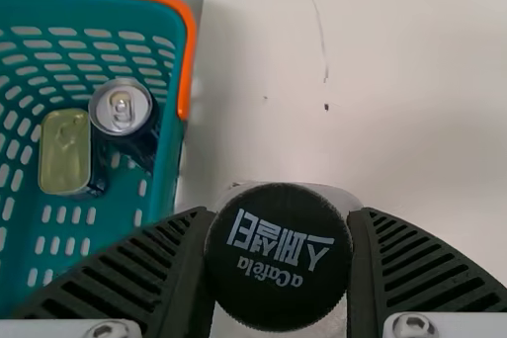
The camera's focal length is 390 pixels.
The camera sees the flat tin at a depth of 43 cm.
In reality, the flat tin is 6 cm wide.
